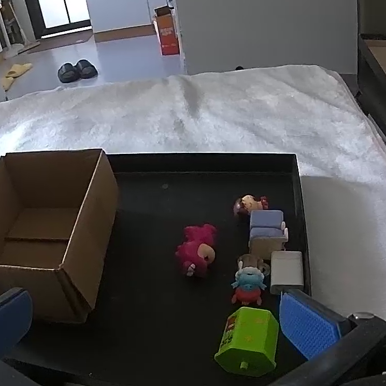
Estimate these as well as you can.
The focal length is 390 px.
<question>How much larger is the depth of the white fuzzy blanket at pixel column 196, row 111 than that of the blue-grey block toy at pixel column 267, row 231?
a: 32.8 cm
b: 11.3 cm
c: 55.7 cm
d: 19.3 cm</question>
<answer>a: 32.8 cm</answer>
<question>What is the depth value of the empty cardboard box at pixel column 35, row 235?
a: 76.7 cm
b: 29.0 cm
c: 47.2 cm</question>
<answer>c: 47.2 cm</answer>
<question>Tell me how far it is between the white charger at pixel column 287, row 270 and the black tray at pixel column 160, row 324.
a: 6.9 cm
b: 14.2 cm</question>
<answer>b: 14.2 cm</answer>
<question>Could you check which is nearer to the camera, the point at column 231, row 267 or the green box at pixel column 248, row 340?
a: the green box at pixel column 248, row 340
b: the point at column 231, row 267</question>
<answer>a: the green box at pixel column 248, row 340</answer>
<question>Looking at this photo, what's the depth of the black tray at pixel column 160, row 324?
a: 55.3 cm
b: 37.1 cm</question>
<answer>b: 37.1 cm</answer>
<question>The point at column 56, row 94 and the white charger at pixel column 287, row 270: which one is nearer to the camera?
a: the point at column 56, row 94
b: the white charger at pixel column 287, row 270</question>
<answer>b: the white charger at pixel column 287, row 270</answer>
